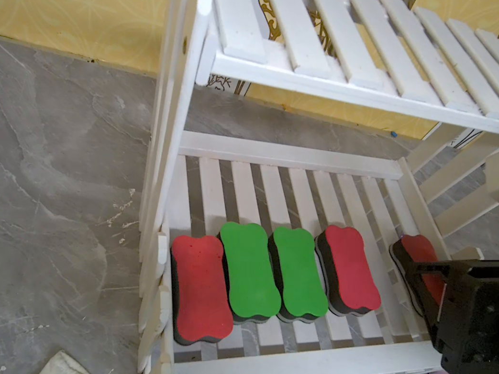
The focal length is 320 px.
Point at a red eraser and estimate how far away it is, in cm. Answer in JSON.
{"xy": [204, 311], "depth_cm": 20.8}
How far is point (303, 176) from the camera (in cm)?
32.9
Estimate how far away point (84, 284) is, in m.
0.342
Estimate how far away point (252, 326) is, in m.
0.234
